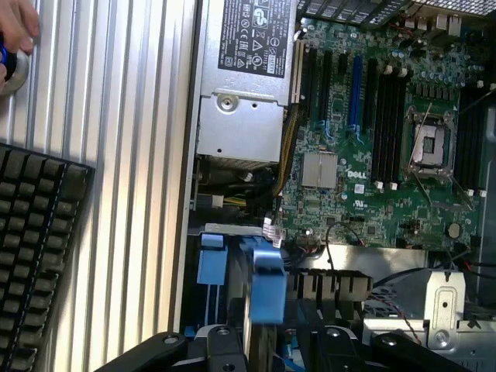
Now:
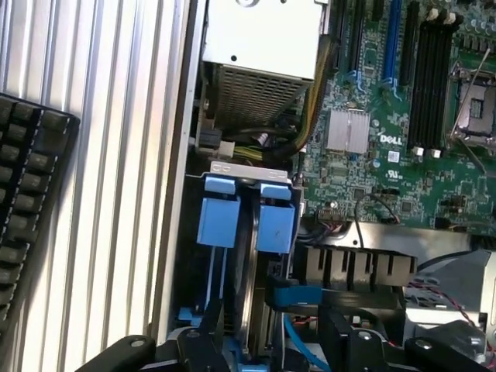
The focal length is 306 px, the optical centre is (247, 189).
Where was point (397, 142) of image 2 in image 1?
[362, 176]
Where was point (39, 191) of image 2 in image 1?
[66, 232]
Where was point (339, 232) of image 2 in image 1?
[315, 253]
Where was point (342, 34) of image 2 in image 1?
[313, 90]
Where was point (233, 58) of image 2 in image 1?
[219, 150]
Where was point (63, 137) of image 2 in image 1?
[82, 186]
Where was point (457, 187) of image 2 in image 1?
[414, 212]
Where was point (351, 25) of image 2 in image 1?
[320, 80]
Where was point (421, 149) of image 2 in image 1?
[381, 183]
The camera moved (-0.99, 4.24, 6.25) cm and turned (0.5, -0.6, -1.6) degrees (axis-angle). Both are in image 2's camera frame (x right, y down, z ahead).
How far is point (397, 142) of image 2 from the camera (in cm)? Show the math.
Match in image 1: (362, 176)
Lens distortion: small
Corrected for the turn = (362, 176) rotated by (-0.5, 0.6, 1.6) degrees = (366, 182)
Shift in y = 182 - 142 = 40 px
Pixels from centre = 182 - 189 = -7 px
Depth = (focal length * move down - pixels from centre * move ahead) / shift = (306 * 4.24 - (-7) * 6.25) / 40 = (1297.44 - (-43.75)) / 40 = 1341.19 / 40 = 33.5 cm
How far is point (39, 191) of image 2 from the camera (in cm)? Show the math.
Match in image 1: (66, 232)
Lens distortion: small
Corrected for the turn = (66, 232) rotated by (-0.5, 0.6, 1.6) degrees = (69, 229)
Shift in y = 229 - 191 = 38 px
Pixels from centre = 229 - 189 = 40 px
Depth = (focal length * move down - pixels from centre * move ahead) / shift = (306 * 4.24 - 40 * 6.25) / 38 = (1297.44 - 250) / 38 = 1047.44 / 38 = 27.6 cm
